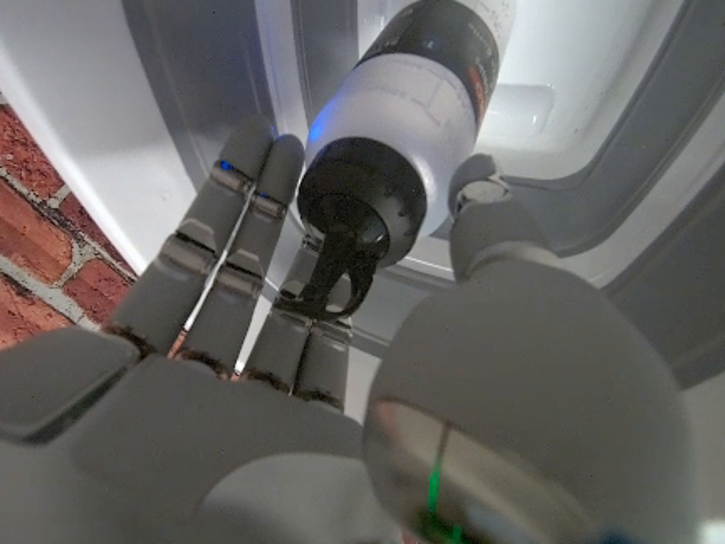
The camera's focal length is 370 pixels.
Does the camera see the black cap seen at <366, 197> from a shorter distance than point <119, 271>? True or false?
true
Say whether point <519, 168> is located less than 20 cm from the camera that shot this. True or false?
false
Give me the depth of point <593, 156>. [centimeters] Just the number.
23.5
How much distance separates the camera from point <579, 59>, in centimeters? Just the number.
22.4
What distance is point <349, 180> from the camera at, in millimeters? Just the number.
110
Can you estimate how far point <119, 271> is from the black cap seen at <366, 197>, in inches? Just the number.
16.7
